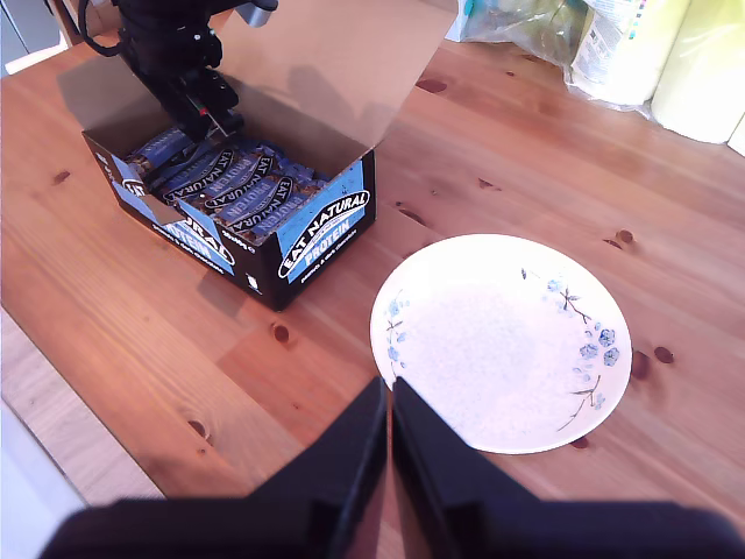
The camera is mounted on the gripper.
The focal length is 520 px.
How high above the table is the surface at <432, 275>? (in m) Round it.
0.02 m.
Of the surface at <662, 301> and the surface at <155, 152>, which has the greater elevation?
The surface at <155, 152>.
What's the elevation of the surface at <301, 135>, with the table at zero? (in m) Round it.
0.06 m.
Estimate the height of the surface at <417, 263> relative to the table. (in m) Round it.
0.03 m.
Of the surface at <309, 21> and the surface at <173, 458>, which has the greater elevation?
The surface at <309, 21>.
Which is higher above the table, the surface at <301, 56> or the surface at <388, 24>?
The surface at <388, 24>.
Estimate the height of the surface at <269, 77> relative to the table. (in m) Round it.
0.10 m.
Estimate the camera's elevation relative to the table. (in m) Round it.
0.38 m.
